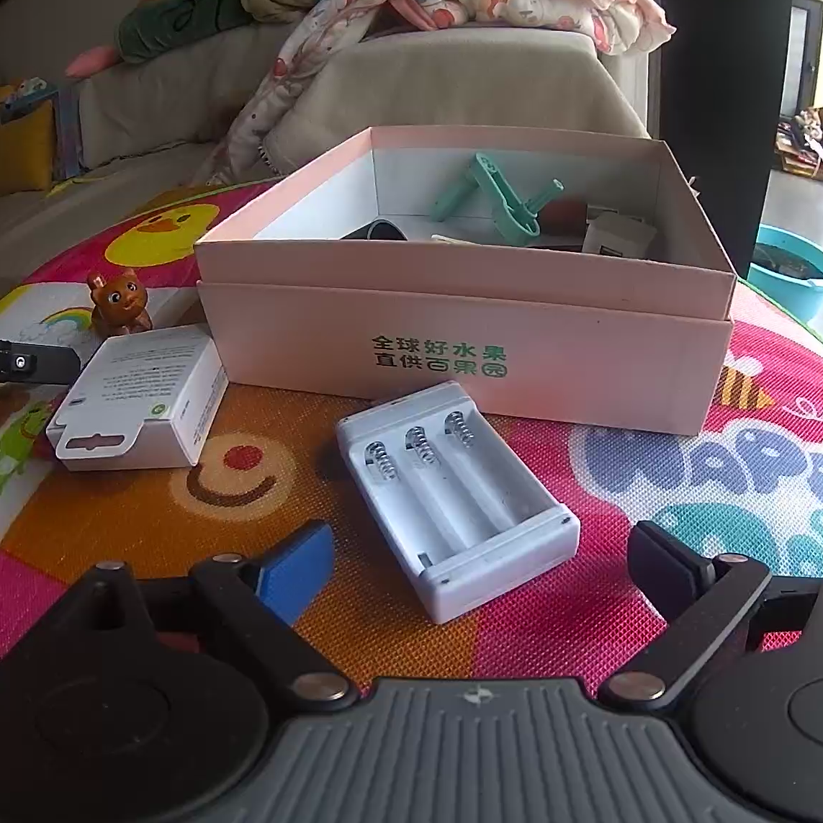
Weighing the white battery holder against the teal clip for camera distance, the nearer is the white battery holder.
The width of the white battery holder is 4.8 centimeters.
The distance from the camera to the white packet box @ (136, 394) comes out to 18.0 centimeters.
